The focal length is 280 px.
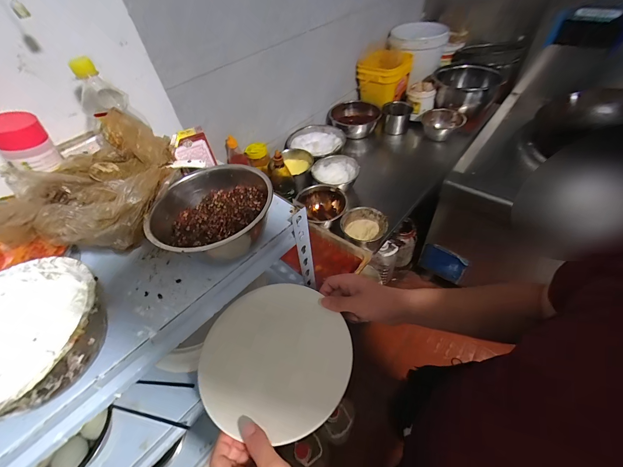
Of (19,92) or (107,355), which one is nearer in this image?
(107,355)

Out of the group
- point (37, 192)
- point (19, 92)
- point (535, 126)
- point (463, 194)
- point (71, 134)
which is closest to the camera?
point (37, 192)

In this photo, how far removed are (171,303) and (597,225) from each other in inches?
55.89

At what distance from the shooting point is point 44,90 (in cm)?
47.8

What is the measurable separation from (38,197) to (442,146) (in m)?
1.27

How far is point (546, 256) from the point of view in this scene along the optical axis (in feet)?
3.79

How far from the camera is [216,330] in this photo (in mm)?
429

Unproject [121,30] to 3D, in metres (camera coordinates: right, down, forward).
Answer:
(-0.363, -0.389, 0.528)

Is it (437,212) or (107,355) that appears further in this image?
(437,212)

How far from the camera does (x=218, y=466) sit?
0.32 meters

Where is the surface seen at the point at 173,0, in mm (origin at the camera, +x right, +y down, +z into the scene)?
(-565, -955, 1130)

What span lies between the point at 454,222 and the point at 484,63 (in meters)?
0.76

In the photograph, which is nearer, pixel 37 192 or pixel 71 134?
pixel 37 192

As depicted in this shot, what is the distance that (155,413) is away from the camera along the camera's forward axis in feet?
1.60

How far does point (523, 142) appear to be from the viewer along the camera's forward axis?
1.16m

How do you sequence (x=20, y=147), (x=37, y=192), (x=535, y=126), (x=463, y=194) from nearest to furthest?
(x=37, y=192) < (x=20, y=147) < (x=463, y=194) < (x=535, y=126)

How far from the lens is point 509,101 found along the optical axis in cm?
137.1

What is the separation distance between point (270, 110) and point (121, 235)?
1.40m

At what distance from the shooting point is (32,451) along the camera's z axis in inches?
11.29

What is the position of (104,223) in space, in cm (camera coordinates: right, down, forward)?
(-26.5, -1.3, 35.3)

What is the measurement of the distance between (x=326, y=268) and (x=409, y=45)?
43.34 inches

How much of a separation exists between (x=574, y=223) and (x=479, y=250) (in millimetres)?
331

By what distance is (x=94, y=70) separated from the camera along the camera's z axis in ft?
1.40
